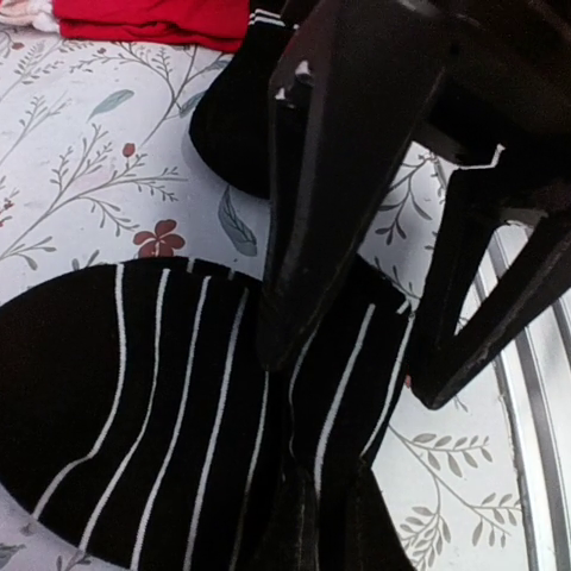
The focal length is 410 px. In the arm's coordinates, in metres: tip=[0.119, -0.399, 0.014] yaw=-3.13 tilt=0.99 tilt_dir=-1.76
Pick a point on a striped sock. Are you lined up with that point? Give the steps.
Striped sock: pixel (132, 394)
Spot straight below the gripper: (331, 484)
Error right in the picture: about -0.053 m
Error up in the picture: about 0.020 m
Picture right, in the arm's axes = (cos(yaw), sin(yaw)) = (cos(-3.13), sin(-3.13)) = (-1.000, -0.012)
Picture up, in the arm's axes = (-sin(yaw), cos(yaw)) = (0.012, -1.000)
Move = error right * picture right + error up * picture up = -0.053 * (-1.000, -0.012) + 0.020 * (0.012, -1.000) = (0.053, -0.019) m
Target = tip + move = (0.119, -0.399) + (0.053, -0.019) = (0.172, -0.418) m
Length of the move = sqrt(0.053^2 + (-0.019)^2) = 0.056 m
Lined up (within 0.02 m)? 0.056 >= 0.02, so no
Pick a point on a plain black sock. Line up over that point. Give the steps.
Plain black sock: pixel (232, 119)
Spot straight below the gripper: (331, 484)
Error right in the picture: about -0.040 m
Error up in the picture: about 0.128 m
Picture right, in the arm's axes = (cos(yaw), sin(yaw)) = (cos(-3.13), sin(-3.13)) = (-1.000, -0.012)
Picture up, in the arm's axes = (-sin(yaw), cos(yaw)) = (0.012, -1.000)
Move = error right * picture right + error up * picture up = -0.040 * (-1.000, -0.012) + 0.128 * (0.012, -1.000) = (0.042, -0.128) m
Target = tip + move = (0.119, -0.399) + (0.042, -0.128) = (0.161, -0.527) m
Length of the move = sqrt(0.042^2 + (-0.128)^2) = 0.135 m
Lined up before the move (within 0.02 m)? 0.135 >= 0.02, so no
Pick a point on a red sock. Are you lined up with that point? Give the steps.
Red sock: pixel (149, 18)
Spot straight below the gripper: (331, 484)
Error right in the picture: about -0.103 m
Error up in the picture: about 0.211 m
Picture right, in the arm's axes = (cos(yaw), sin(yaw)) = (cos(-3.13), sin(-3.13)) = (-1.000, -0.012)
Picture up, in the arm's axes = (-sin(yaw), cos(yaw)) = (0.012, -1.000)
Move = error right * picture right + error up * picture up = -0.103 * (-1.000, -0.012) + 0.211 * (0.012, -1.000) = (0.106, -0.210) m
Target = tip + move = (0.119, -0.399) + (0.106, -0.210) = (0.225, -0.609) m
Length of the move = sqrt(0.106^2 + (-0.210)^2) = 0.235 m
Lined up (within 0.02 m)? 0.235 >= 0.02, so no
